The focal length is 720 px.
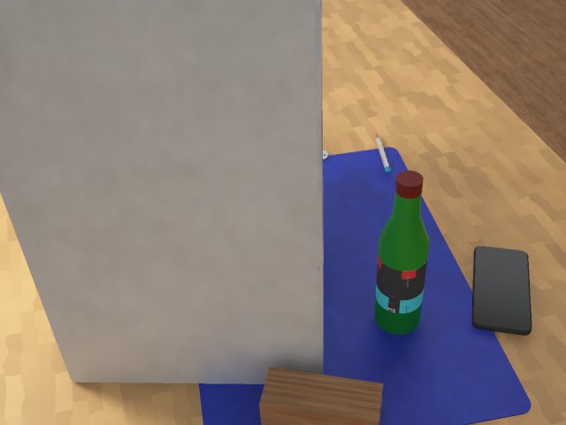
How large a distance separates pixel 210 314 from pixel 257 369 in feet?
0.36

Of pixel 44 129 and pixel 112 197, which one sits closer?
pixel 44 129

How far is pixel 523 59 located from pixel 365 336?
91.41 inches

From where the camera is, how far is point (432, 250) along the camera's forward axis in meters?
1.05

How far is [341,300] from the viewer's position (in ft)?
3.22

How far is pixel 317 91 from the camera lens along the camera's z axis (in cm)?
61.7

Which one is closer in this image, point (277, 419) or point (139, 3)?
point (139, 3)

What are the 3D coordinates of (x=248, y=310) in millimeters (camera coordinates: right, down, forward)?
(-38, 108, 796)

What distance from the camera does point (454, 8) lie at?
130.89 inches

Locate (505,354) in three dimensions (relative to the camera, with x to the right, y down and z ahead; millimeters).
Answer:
(278, 178, 901)

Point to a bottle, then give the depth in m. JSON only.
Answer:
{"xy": [402, 259], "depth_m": 0.847}

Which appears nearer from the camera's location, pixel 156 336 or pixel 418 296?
pixel 156 336

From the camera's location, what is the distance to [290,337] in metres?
0.82

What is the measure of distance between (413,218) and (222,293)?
0.23 metres

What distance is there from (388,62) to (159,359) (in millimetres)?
870

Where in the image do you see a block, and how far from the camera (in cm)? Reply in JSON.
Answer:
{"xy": [318, 399], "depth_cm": 80.2}

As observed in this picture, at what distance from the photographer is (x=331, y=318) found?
958 millimetres

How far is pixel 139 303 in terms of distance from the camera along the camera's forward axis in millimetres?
796

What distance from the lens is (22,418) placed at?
0.86m
